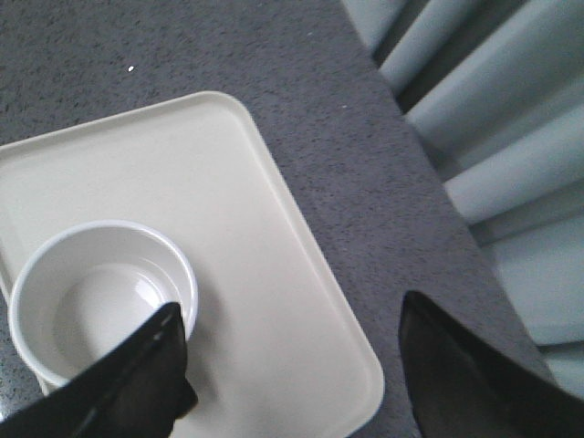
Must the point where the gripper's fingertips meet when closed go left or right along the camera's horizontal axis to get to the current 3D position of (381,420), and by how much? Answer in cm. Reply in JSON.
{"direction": "right", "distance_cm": 7.0}

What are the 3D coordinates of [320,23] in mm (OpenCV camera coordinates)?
(33, -196, 479)

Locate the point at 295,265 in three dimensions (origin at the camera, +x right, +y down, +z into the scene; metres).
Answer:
(0.005, 0.047, 0.375)

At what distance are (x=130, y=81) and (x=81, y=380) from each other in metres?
0.35

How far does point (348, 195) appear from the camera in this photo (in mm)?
419

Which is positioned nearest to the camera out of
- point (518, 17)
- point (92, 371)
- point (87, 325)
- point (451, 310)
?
point (92, 371)

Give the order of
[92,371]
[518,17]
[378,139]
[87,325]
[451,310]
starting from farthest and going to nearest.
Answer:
[378,139]
[451,310]
[518,17]
[87,325]
[92,371]

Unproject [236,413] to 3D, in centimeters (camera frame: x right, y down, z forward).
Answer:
(-3.7, 14.7, 32.4)

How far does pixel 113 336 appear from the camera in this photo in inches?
12.42

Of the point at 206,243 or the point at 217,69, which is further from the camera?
the point at 217,69

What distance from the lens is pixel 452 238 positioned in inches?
17.37

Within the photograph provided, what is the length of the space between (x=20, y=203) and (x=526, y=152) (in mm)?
395

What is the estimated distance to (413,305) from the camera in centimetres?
10.5

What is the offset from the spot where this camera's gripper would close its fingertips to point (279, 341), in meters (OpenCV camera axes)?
(-0.010, 0.072, 0.234)

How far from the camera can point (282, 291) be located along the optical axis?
364mm

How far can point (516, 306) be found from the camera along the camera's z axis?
1.457ft

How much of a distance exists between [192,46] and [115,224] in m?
0.22

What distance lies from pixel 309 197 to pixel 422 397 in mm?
308

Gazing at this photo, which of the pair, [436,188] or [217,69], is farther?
[436,188]

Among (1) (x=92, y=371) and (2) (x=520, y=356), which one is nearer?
(1) (x=92, y=371)

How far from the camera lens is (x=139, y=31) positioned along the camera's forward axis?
40.6 centimetres

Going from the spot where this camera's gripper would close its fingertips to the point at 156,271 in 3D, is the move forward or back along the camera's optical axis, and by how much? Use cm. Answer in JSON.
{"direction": "forward", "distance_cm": 21.5}

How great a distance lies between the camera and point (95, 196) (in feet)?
1.13

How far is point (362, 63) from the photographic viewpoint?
18.90 inches

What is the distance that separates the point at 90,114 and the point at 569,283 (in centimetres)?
42.6

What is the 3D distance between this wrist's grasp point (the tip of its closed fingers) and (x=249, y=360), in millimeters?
239

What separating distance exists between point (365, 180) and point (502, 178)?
120mm
